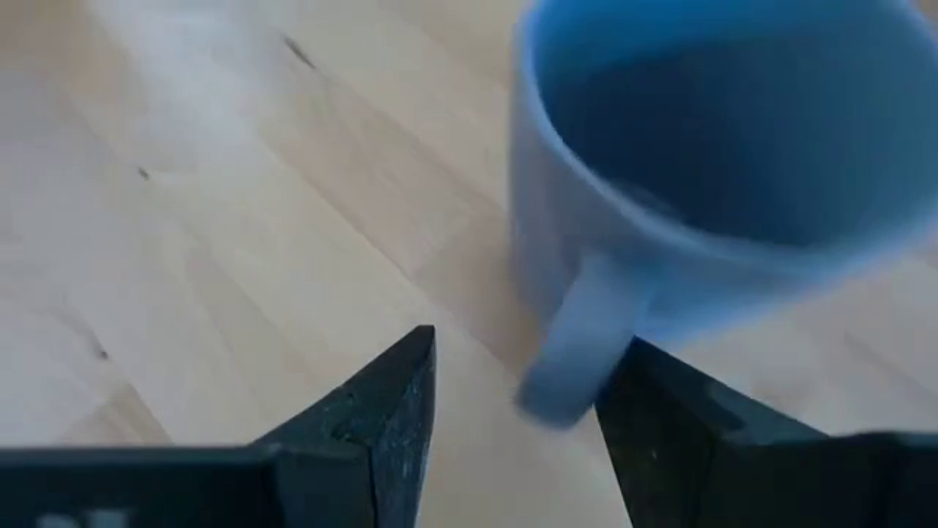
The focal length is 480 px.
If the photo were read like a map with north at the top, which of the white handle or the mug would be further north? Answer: the mug
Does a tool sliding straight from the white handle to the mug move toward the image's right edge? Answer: yes
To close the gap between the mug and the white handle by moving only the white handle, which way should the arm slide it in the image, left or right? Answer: right
